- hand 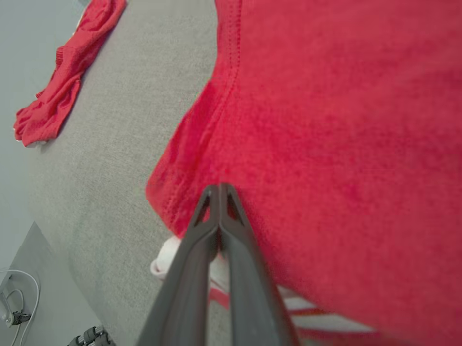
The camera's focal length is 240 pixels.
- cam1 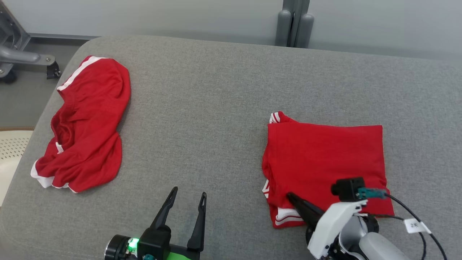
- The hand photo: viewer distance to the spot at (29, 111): 321mm.
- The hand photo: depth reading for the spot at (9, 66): 712mm.
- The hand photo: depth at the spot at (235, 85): 127mm.
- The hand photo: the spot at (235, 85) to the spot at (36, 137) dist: 326mm.
